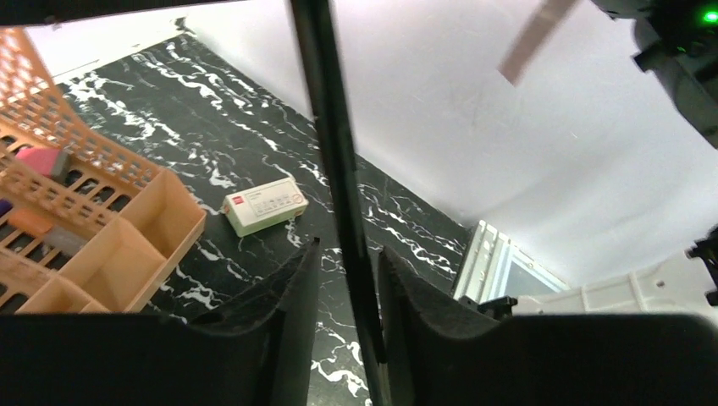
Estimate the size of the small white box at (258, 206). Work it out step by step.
True size ≈ 11.8 cm
Endpoints: (228, 218), (301, 191)
Apparent size = √((301 − 228)² + (218 − 191)²) = 78 px
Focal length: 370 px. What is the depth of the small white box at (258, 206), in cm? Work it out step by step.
Depth = focal length × true size / apparent size = 370 × 11.8 / 78 = 56.0 cm
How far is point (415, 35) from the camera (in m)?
0.568
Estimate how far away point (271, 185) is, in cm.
56.4
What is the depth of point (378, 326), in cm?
12.4
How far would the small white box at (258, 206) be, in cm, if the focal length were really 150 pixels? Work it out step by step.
Depth = focal length × true size / apparent size = 150 × 11.8 / 78 = 22.7 cm
